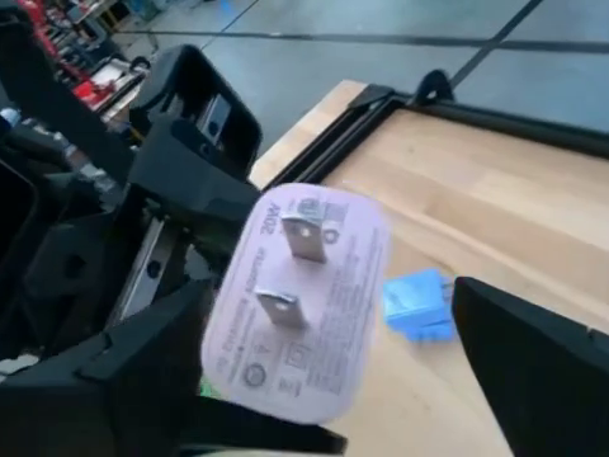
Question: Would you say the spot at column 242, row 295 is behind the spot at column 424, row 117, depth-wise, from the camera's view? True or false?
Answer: False.

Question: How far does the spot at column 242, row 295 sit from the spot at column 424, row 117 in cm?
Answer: 58.7

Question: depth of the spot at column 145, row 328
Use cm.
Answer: 7.5

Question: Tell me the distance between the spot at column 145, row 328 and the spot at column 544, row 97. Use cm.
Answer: 201.6

